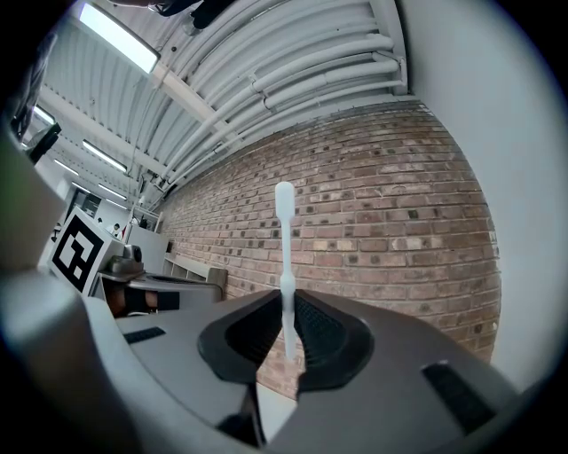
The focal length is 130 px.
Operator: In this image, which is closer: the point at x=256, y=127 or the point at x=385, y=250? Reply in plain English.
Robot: Depth-wise, of the point at x=256, y=127 and the point at x=385, y=250, the nearer is the point at x=385, y=250.
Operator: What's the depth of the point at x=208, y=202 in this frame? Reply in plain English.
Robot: From the viewpoint of this photo, the point at x=208, y=202 is 1.223 m away.
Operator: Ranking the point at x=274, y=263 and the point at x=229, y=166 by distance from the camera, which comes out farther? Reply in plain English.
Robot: Between the point at x=274, y=263 and the point at x=229, y=166, the greater distance from the camera belongs to the point at x=229, y=166.
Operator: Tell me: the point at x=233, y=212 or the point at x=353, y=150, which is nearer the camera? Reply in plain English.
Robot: The point at x=233, y=212 and the point at x=353, y=150 differ in depth, and the closer of them is the point at x=353, y=150.
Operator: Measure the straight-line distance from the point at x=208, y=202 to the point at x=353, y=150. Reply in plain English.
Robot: Measured in 3D, the distance from the point at x=208, y=202 to the point at x=353, y=150 is 1.308 m.
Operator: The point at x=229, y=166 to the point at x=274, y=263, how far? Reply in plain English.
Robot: The actual distance between the point at x=229, y=166 and the point at x=274, y=263 is close to 1.166 m.
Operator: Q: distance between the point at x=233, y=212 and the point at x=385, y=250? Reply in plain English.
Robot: The 3D distance between the point at x=233, y=212 and the point at x=385, y=250 comes to 0.929 m.
